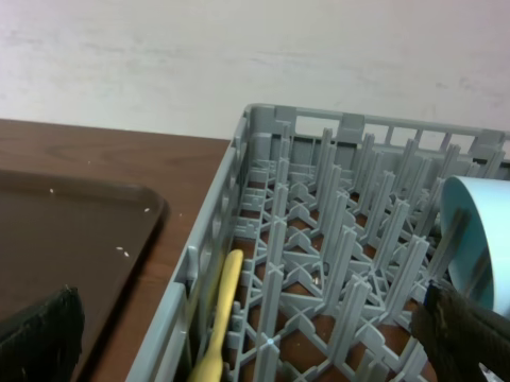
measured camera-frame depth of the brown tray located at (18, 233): 35.9 cm
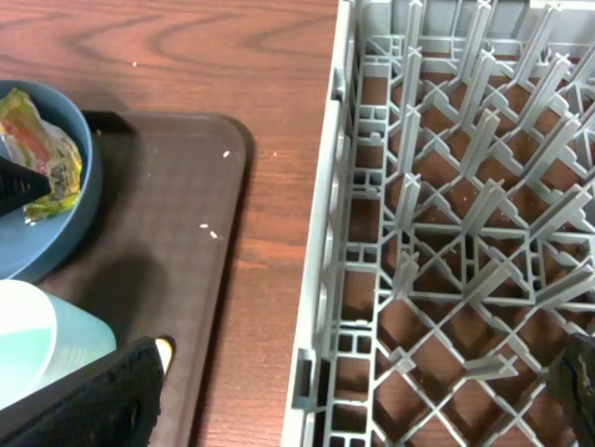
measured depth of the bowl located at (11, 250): 33.6 cm
